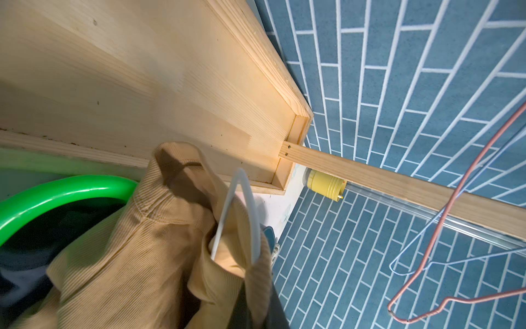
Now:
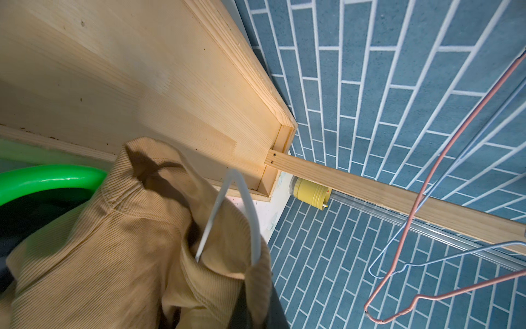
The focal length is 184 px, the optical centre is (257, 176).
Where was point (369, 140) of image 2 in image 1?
[392, 129]
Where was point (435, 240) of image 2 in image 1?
[460, 233]
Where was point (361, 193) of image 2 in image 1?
[383, 187]
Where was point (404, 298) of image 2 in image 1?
[423, 291]
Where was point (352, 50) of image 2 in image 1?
[380, 31]
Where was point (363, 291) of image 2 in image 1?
[380, 283]
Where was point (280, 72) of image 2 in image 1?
[296, 59]
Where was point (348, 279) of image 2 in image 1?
[363, 271]
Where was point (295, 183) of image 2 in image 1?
[309, 174]
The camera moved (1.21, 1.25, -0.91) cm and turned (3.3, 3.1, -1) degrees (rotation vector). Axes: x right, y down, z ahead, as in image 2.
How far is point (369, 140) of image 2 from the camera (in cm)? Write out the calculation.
In image 1: (392, 129)
Lens distortion: small
Without the rotation = (392, 129) rotated by (-3.3, -3.1, 1) degrees = (376, 144)
Shift in x = 376 − 369 = 7 px, too small to triangulate
Depth ≈ 45.5 cm
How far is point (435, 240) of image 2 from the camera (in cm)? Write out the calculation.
In image 1: (460, 233)
Lens distortion: small
Without the rotation = (460, 233) rotated by (-3.3, -3.1, 1) degrees = (442, 245)
Shift in x = 442 − 435 = 7 px, too small to triangulate
Depth ≈ 67.8 cm
